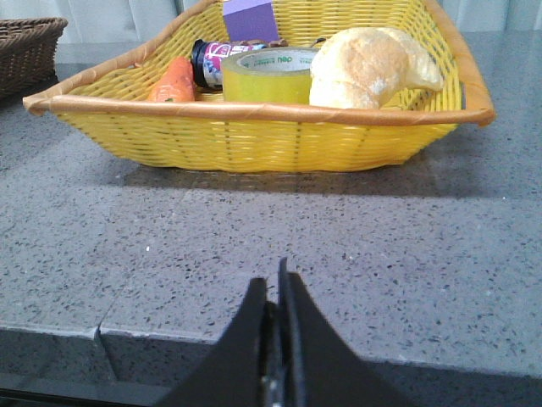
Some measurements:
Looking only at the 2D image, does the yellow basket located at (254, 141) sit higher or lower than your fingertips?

In the 2D image, the yellow basket located at (254, 141) appears higher than the fingertips.

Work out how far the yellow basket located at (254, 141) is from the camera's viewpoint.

Estimated at 27.9 centimetres.

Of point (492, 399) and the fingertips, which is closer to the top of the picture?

The fingertips are closer to the top edge than point (492, 399).

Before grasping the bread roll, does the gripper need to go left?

No

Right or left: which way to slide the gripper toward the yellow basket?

Left, I think.

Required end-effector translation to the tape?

I'd say 0.6 centimetres to the left, 4.2 centimetres up and 23.5 centimetres forward.

